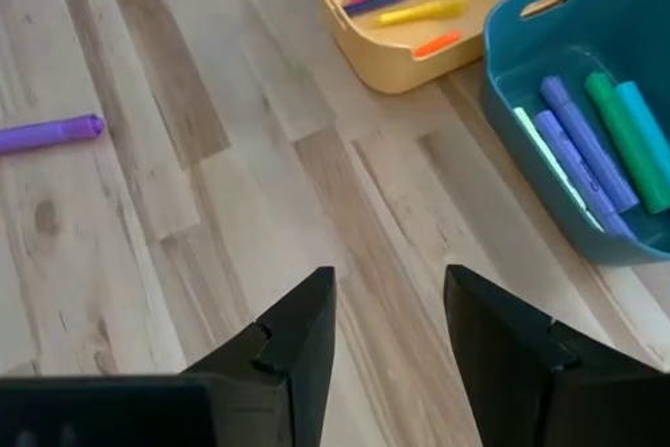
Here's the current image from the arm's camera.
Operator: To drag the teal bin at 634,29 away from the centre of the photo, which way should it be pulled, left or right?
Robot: Right
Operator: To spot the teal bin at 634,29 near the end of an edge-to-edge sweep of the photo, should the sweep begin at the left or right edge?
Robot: Left
